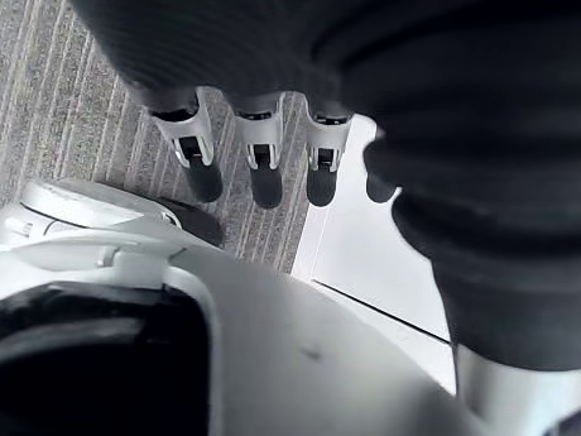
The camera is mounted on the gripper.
farthest of the spot at pixel (336, 230) and the spot at pixel (441, 53)	The spot at pixel (336, 230)
measured distance the spot at pixel (78, 36) to the spot at pixel (377, 382)	63 centimeters
more distant of the spot at pixel (377, 382) / the spot at pixel (78, 36)	The spot at pixel (78, 36)
the spot at pixel (273, 393) depth	7 centimeters
the spot at pixel (379, 340) vs the spot at pixel (87, 181) nearer	The spot at pixel (379, 340)
